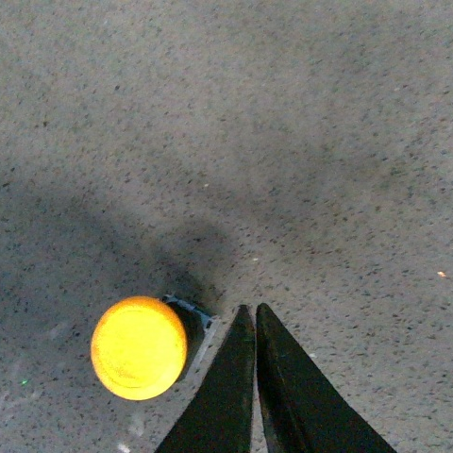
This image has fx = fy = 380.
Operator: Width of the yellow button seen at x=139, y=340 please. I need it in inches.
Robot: Around 1.3 inches
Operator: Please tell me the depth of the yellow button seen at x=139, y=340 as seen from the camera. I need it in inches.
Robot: Around 5.1 inches
